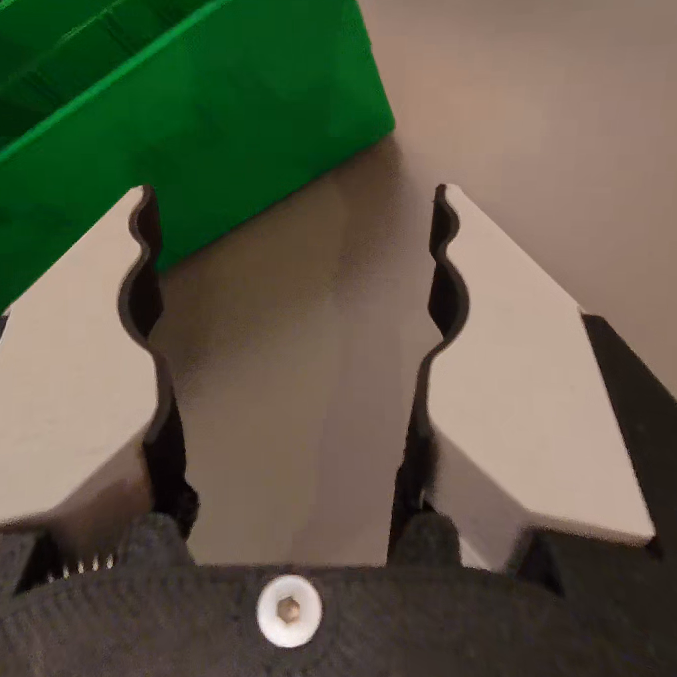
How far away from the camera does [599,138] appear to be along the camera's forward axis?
0.211 metres

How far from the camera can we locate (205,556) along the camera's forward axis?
23.3 cm

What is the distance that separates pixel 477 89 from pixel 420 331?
0.370ft

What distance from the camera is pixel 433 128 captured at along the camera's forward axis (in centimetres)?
23.4

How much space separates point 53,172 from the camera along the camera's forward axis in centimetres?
17.1

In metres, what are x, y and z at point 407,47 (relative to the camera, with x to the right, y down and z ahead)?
(0.033, -0.145, 0.245)

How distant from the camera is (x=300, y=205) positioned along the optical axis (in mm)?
249

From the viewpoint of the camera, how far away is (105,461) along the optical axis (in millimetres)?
68

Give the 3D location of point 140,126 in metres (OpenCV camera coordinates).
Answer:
(-0.068, -0.074, 0.168)

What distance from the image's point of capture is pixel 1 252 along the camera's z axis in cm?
19.4

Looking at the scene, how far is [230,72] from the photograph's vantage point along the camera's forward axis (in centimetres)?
16.3

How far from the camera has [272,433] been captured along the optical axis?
23.3 centimetres

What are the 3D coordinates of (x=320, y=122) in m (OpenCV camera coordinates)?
(-0.008, -0.090, 0.205)
